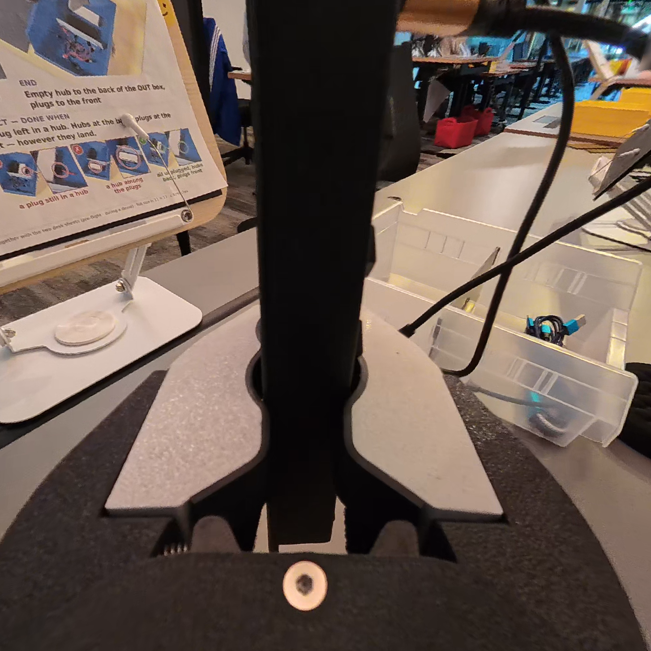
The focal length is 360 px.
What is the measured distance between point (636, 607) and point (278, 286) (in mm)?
320

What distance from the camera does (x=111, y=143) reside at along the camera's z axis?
301mm

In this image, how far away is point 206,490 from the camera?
63 mm

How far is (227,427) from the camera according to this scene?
0.250 feet

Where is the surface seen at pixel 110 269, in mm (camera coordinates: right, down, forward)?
(-1172, -300, 1900)

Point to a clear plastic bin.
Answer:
(531, 372)

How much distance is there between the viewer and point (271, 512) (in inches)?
4.04

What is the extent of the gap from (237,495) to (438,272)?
498 millimetres

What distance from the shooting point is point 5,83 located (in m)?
0.247

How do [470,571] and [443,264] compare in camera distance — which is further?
[443,264]

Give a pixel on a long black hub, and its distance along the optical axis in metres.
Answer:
(312, 135), 0.058 metres

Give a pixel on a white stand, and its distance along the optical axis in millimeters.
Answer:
(74, 340), 378 millimeters

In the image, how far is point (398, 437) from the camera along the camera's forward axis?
0.076 metres

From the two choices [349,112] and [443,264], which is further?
[443,264]

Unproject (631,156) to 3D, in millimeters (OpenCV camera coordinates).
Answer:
(538, -298, 674)

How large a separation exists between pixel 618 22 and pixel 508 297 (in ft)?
1.423

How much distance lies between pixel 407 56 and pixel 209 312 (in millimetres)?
1482

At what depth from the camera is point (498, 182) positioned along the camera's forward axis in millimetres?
1075

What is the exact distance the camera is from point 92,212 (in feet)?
0.950

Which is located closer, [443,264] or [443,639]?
[443,639]
